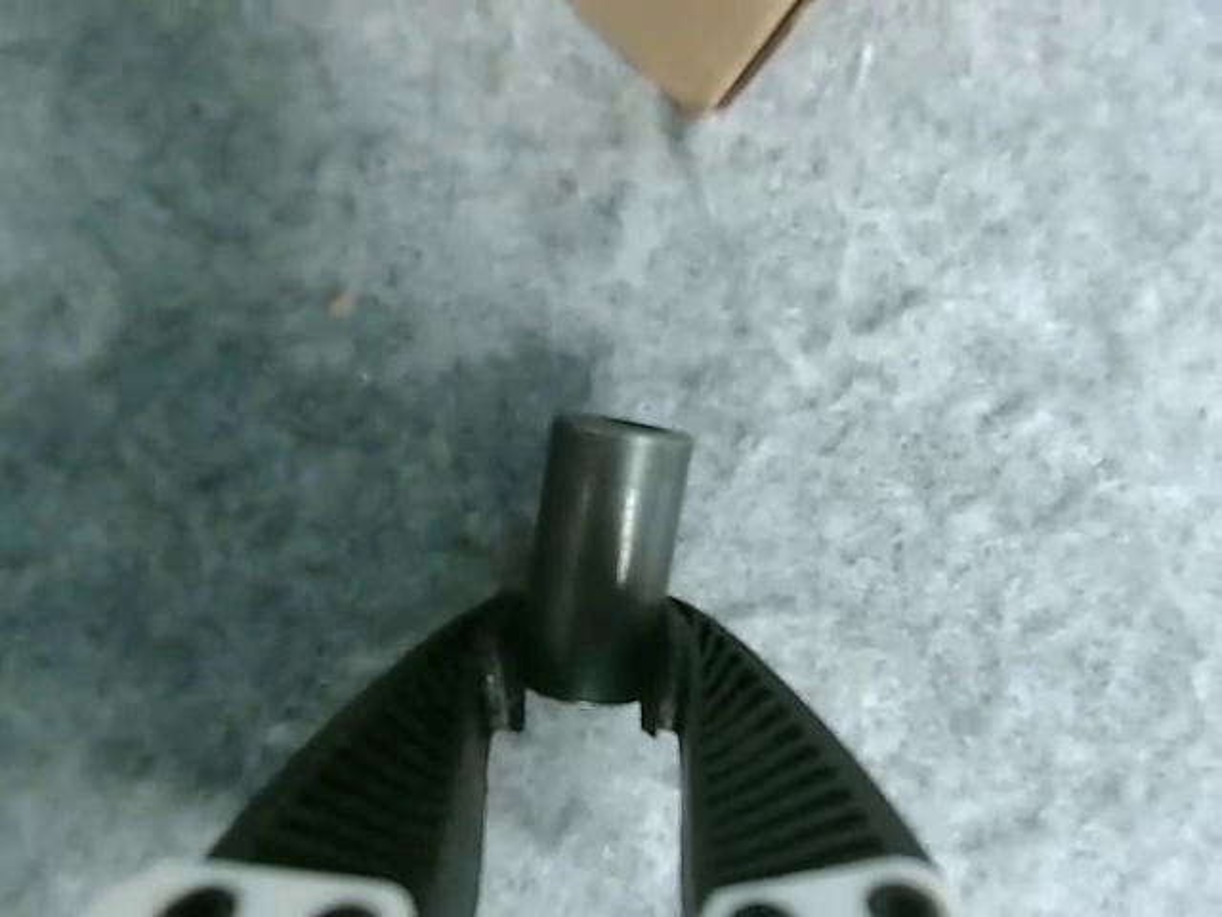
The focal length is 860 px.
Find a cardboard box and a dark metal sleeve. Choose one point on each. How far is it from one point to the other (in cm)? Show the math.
Cardboard box: at (697, 48), depth ≈ 13.2 cm
Dark metal sleeve: at (617, 472), depth ≈ 10.9 cm
Difference in the image plane ≈ 6.5 cm
Depth difference = 13.2 − 10.9 = 2.3 cm
Distance = √(difference in the image plane² + depth difference²) = √(6.5² + 2.3²) = 6.9 cm
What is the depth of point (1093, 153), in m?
0.18
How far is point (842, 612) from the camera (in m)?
0.15
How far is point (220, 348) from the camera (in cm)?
12.1
